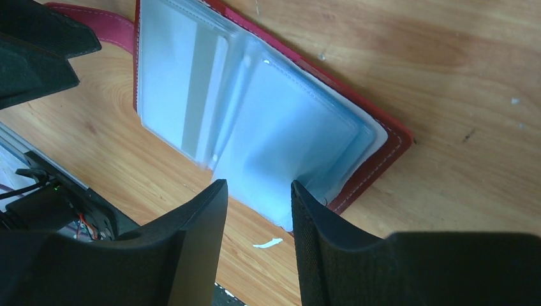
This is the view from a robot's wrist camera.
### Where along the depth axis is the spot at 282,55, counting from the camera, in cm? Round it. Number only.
12

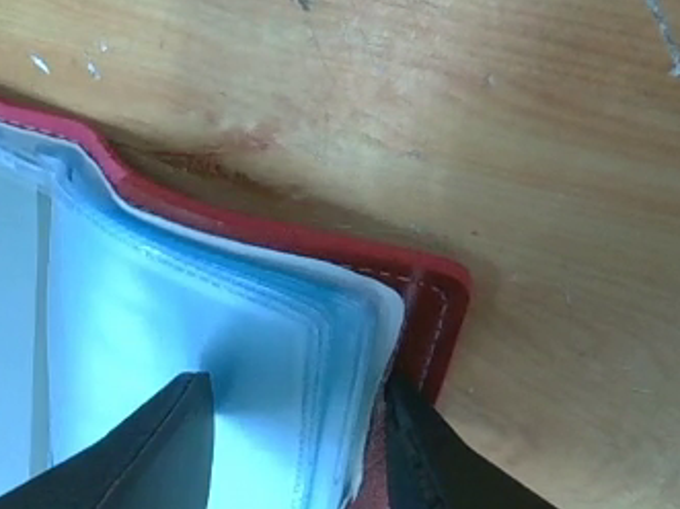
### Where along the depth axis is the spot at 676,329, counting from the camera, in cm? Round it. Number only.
13

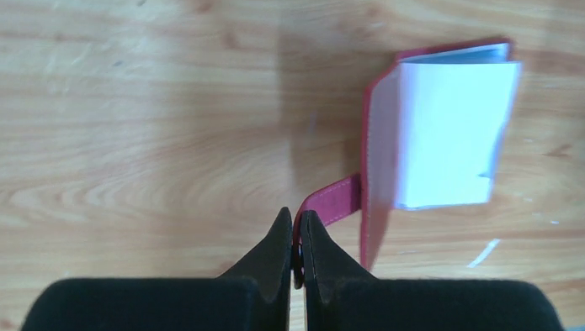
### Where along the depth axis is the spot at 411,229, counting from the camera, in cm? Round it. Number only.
27

